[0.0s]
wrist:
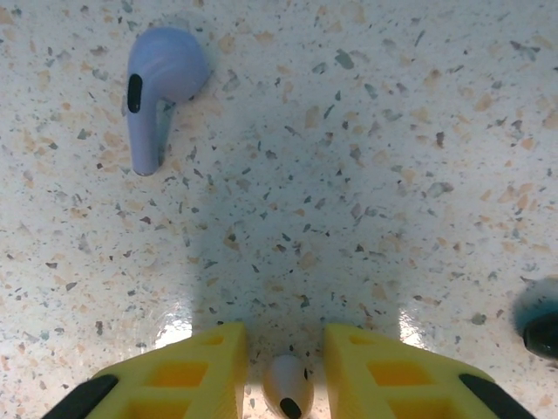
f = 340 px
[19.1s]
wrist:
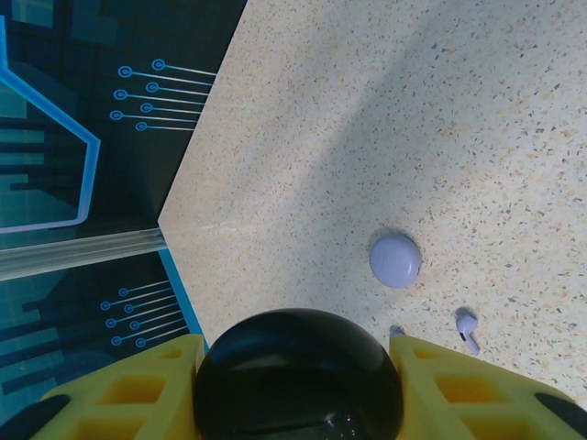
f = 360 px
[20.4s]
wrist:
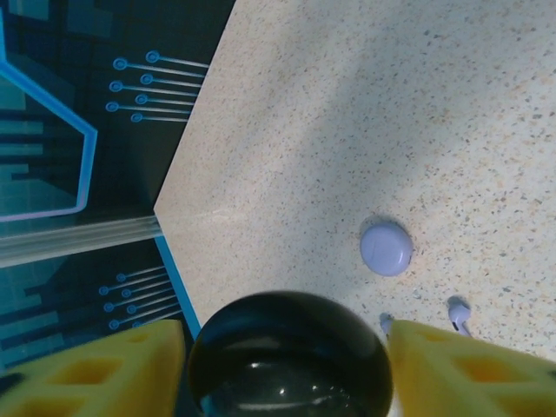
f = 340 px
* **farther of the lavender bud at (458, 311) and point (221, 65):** point (221, 65)
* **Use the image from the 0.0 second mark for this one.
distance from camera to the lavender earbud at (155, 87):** 7.4 centimeters
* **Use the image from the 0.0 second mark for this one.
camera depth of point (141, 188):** 8.8 centimeters
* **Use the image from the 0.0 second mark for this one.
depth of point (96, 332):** 9.7 centimeters
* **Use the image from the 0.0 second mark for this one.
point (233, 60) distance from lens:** 8.1 centimeters
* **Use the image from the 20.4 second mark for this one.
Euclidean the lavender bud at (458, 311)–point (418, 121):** 15.8 centimeters
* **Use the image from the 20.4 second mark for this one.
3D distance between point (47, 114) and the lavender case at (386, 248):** 47.5 centimeters
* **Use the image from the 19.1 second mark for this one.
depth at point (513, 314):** 26.9 centimeters
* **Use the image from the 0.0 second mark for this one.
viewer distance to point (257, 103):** 8.2 centimeters
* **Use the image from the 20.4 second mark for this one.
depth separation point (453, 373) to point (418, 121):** 22.1 centimeters
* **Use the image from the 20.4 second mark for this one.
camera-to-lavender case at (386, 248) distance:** 30.1 centimeters
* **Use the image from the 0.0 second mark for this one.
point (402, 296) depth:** 8.9 centimeters
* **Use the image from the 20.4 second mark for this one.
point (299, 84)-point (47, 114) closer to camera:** point (299, 84)
